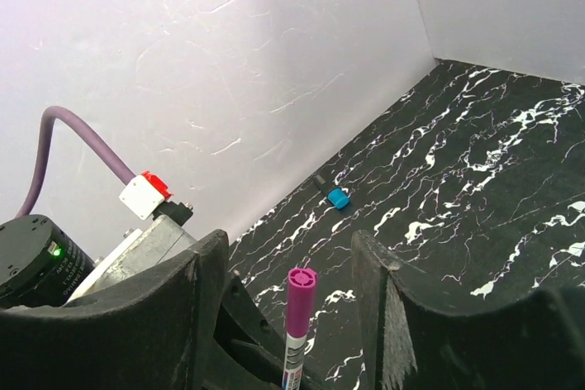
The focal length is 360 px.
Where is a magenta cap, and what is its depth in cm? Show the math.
Location: (294, 309)
Opposite edges: (287, 301), (313, 304)
Size in pixels = √((313 − 287)² + (304 − 301)²) = 26 px
Real size ≈ 1.1 cm
Depth = focal length × real size / size in pixels = 360 × 1.1 / 26 = 15.2 cm
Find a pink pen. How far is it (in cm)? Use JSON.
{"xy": [294, 357], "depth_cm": 18.8}
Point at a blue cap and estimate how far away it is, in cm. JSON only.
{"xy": [338, 197], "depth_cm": 61.1}
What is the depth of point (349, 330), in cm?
46.6
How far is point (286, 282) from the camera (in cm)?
56.3
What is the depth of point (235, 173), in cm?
66.6
